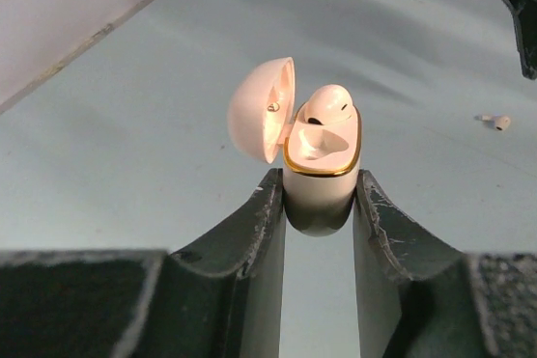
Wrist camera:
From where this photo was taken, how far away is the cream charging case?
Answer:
119 mm
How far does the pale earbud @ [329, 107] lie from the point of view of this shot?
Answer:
139 mm
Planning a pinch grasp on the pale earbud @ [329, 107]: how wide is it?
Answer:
16 mm
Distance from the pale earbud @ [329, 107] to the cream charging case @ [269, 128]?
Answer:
28 mm
